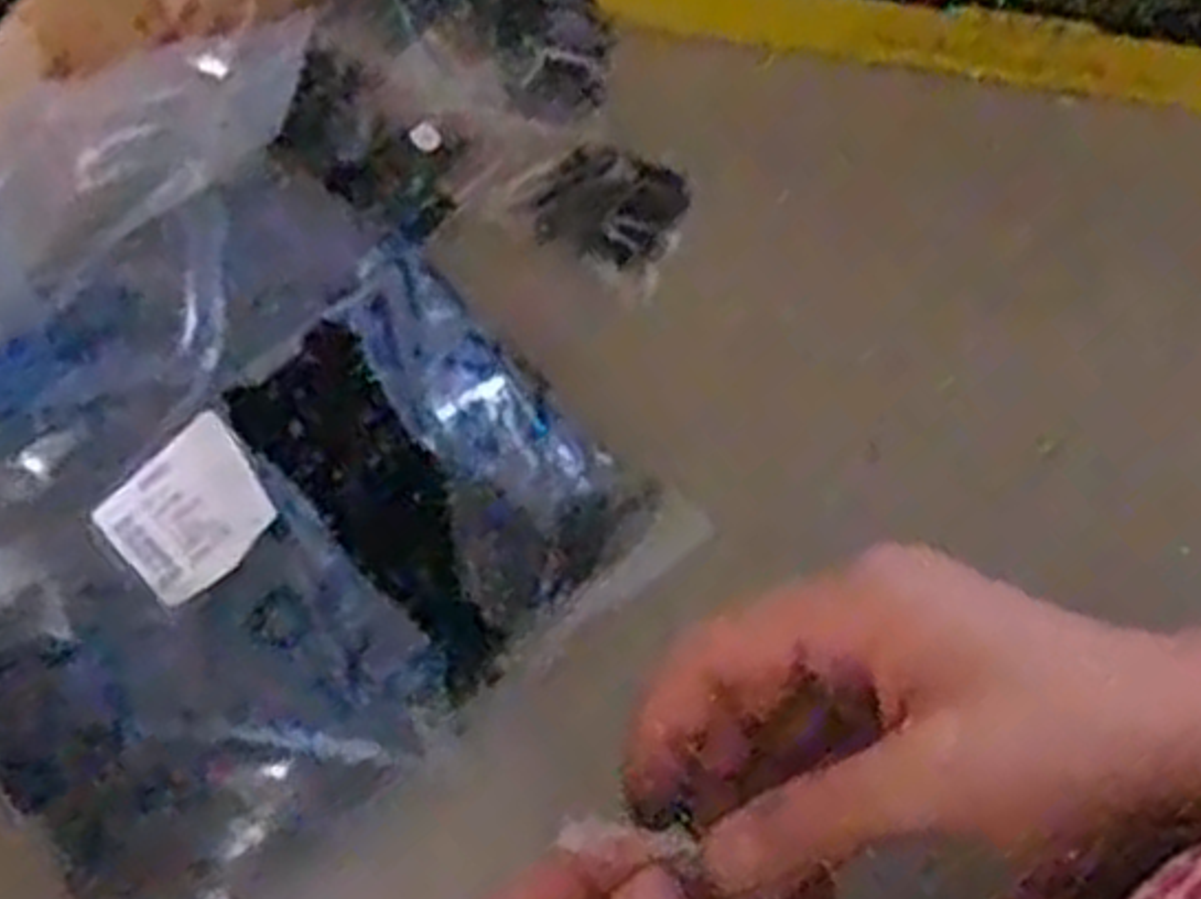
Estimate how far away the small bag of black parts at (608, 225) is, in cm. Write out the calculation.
Opposite edges: (529, 187), (672, 250)
Real span ~ 5.4 cm
Apparent span = sqrt((672 - 529)**2 + (250 - 187)**2) = 156 px
Focal length ~ 1560 px
Depth = focal length * real span / apparent span = 1560 * 5.4 / 156 = 54.0 cm
